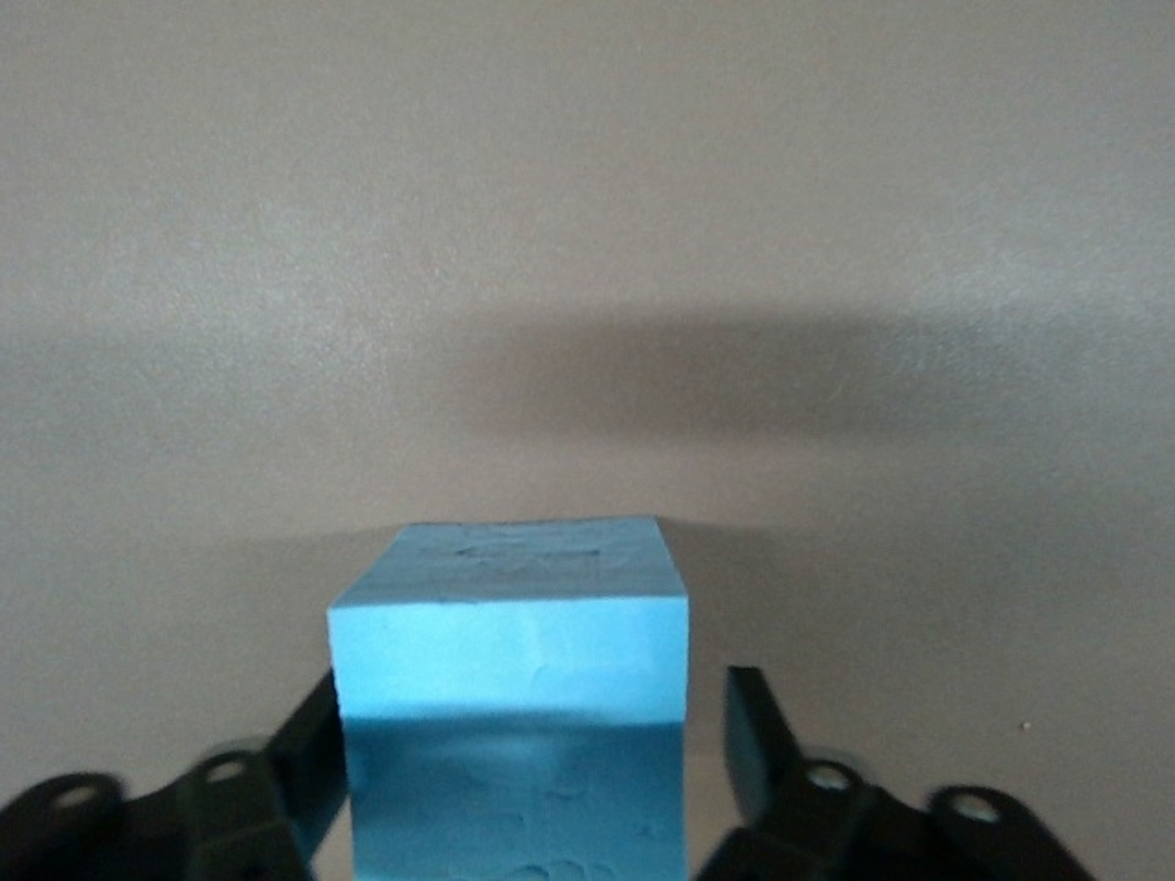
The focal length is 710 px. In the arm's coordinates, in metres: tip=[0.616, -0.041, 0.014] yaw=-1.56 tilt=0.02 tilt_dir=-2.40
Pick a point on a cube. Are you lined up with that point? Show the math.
Cube: at (509, 718)
Spot straight below the gripper: (548, 717)
Error right in the image ≈ -0.003 m
Error up in the image ≈ 0.023 m
Image right, in the arm's axes = (cos(yaw), sin(yaw)) = (cos(-1.56), sin(-1.56)) = (0.011, -1.000)
Image up, in the arm's axes = (-sin(yaw), cos(yaw)) = (1.000, 0.011)
Move = error right × image right + error up × image up = -0.003 × (0.011, -1.000) + 0.023 × (1.000, 0.011) = (0.023, 0.003) m
Goal = tip + move = (0.616, -0.041) + (0.023, 0.003) = (0.639, -0.038) m
Distance to move = √(0.023² + 0.003²) = 0.023 m
Lined up (within 0.02 m)? 0.023 ≥ 0.02, so no
